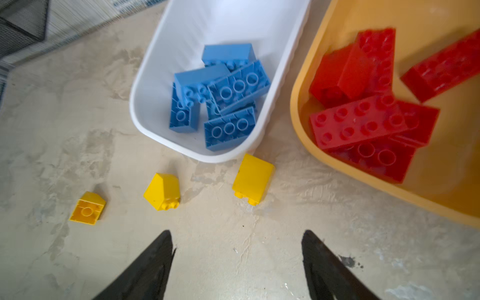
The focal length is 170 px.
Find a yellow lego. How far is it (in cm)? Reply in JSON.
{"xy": [255, 171], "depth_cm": 17.0}
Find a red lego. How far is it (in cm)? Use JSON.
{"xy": [344, 71], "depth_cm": 14.0}
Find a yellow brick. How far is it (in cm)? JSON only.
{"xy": [90, 204], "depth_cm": 24.9}
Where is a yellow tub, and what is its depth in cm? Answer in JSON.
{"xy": [422, 25], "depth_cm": 17.5}
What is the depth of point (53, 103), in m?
0.36
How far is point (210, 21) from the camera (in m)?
0.26
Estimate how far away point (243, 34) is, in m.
0.24
